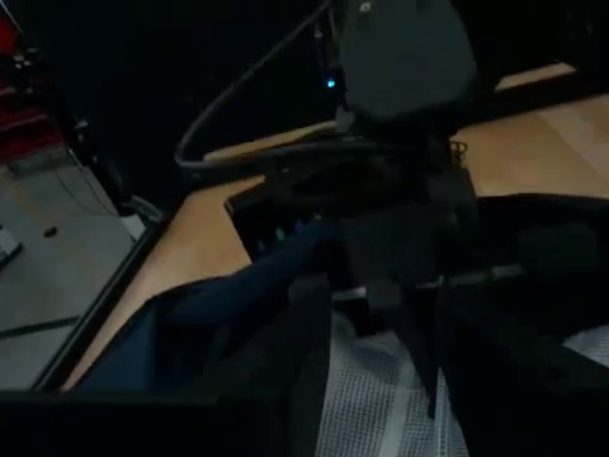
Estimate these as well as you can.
Camera distance of the surface at column 523, row 104? (in inches)
=> approximately 24.5 inches
camera to the surface at column 10, row 56 distance pls
(in inches)
=> approximately 85.0 inches
Depth reading at the surface at column 378, row 76? (in inches)
=> approximately 7.5 inches
quick check: the surface at column 166, row 57 or the surface at column 142, row 263 closer to cam?
=> the surface at column 142, row 263
